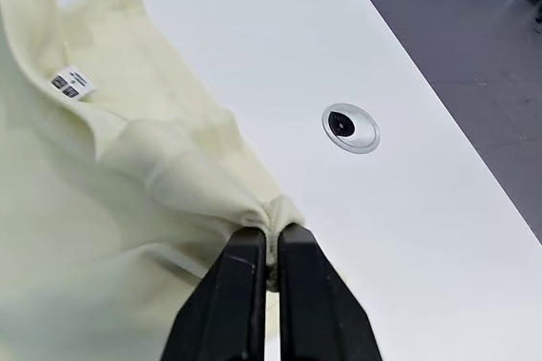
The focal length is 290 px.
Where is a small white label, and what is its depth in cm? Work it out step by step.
Pixel: (71, 82)
Endpoints: (59, 71), (84, 95)
Size in pixels = sqrt((84 - 59)**2 + (95 - 71)**2) = 35 px
Physical size ~ 2.6 cm
Depth = focal length * physical size / size in pixels = 290 * 2.6 / 35 = 21.5 cm
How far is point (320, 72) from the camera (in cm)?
29.7
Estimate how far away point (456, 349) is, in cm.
20.4
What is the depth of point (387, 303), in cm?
20.5
